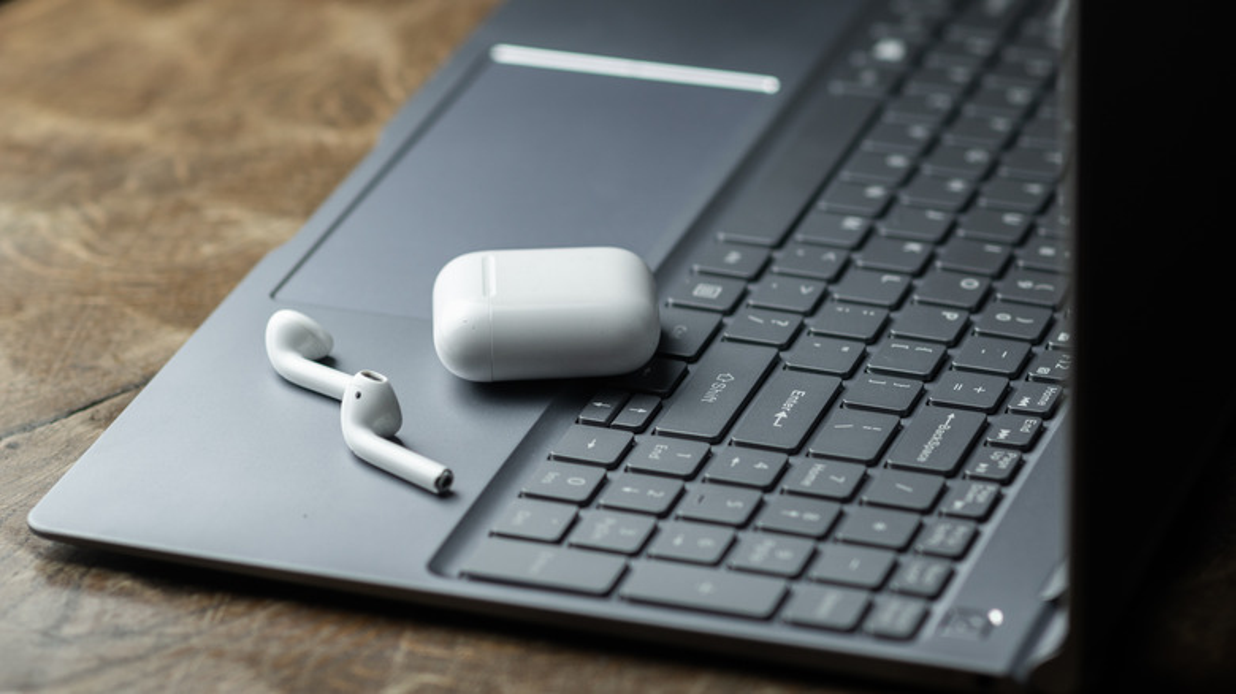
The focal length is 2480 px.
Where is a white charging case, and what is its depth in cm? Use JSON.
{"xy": [545, 314], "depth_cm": 59.2}
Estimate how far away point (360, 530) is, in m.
0.56
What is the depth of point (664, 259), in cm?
65.9
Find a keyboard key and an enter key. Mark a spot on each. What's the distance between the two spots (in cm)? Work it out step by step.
Keyboard key: at (544, 566), depth ≈ 54.2 cm
Enter key: at (786, 411), depth ≈ 58.8 cm
Gap in the image plane ≈ 6.5 cm
Depth gap = 58.8 - 54.2 = 4.6 cm
Total distance = √(gap in the image plane² + depth gap²) = √(6.5² + 4.6²) = 8.0 cm
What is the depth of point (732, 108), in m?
0.73
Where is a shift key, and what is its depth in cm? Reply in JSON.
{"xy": [715, 392], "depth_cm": 59.8}
